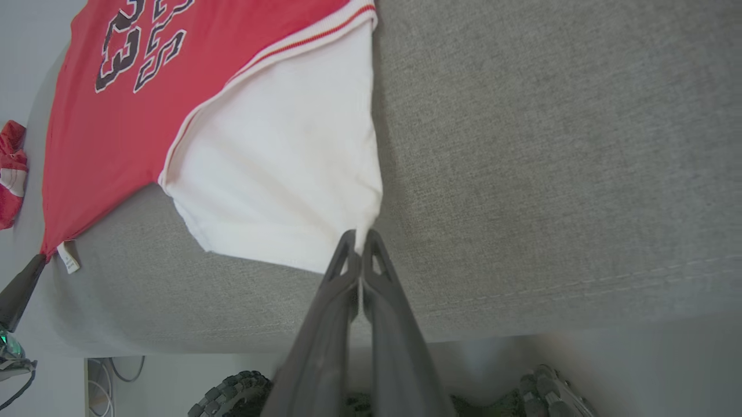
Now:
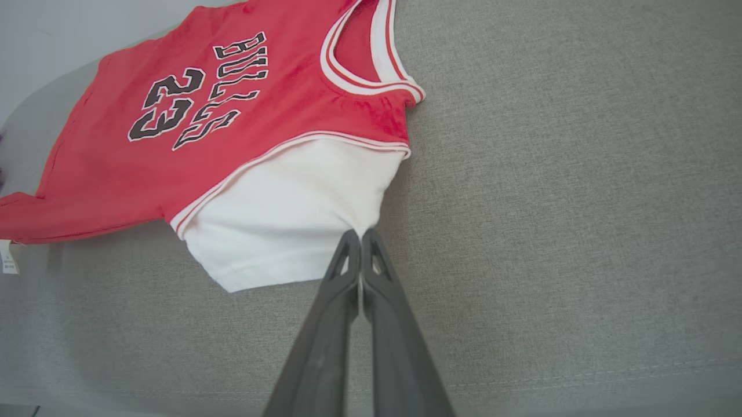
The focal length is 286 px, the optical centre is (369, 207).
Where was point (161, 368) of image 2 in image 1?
[171, 311]
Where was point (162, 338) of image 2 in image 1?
[162, 282]
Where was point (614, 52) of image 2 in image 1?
out of view
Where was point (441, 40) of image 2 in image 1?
out of view
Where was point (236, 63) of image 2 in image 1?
out of view
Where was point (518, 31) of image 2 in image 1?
out of view
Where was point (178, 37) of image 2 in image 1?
out of view
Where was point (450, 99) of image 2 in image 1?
out of view
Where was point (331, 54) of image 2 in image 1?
out of view
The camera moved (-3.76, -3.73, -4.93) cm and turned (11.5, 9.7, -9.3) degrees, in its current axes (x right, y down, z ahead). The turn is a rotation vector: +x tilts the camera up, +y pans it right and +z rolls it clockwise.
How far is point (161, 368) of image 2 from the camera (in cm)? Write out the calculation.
Same point in image 1: (171, 311)
Lens distortion: too large to triangulate
Depth by eye ≈ 22.2 cm
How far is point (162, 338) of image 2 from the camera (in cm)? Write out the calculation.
Same point in image 1: (162, 282)
Lens distortion: small
Without the rotation = (162, 282) rotated by (-11.5, -9.7, 9.3) degrees = (39, 317)
Disparity in x = 39 - 162 = -123 px
Pixels from centre = 39 - 369 = -330 px
Depth = (focal length * move right - pixels from centre * move ahead) / disparity = (286 * (-3.76) - (-330) * (-4.93)) / (-123) = (-1075.36 - 1626.9) / (-123) = -2702.26 / (-123) = 22.0 cm
